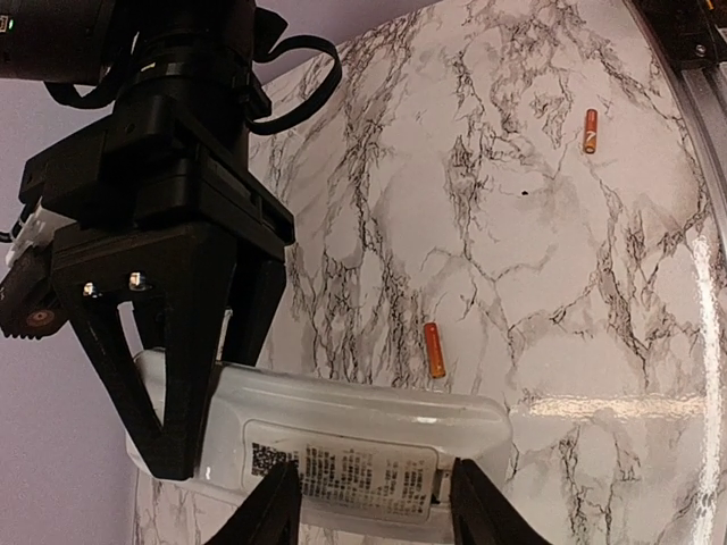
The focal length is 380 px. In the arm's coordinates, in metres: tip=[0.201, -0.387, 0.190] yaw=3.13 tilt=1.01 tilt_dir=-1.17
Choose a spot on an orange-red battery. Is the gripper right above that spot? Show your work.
Orange-red battery: pixel (437, 371)
Going straight down, the gripper lands at: (377, 479)
Gap right in the picture ≈ -0.055 m, after correcting for the viewing angle (in raw pixels, the point is right of the landing spot)
Gap up in the picture ≈ 0.068 m
Picture right, in the arm's axes = (cos(yaw), sin(yaw)) = (cos(3.13), sin(3.13)) = (-1.000, 0.012)
Picture up, in the arm's axes = (-sin(yaw), cos(yaw)) = (-0.012, -1.000)
Move = gap right × picture right + gap up × picture up = -0.055 × (-1.000, 0.012) + 0.068 × (-0.012, -1.000) = (0.054, -0.069) m
Target = tip + move = (0.201, -0.387) + (0.054, -0.069) = (0.255, -0.456) m
Distance to move = √(0.054² + (-0.069)²) = 0.088 m
Lined up (within 0.02 m)? 0.088 ≥ 0.02, so no
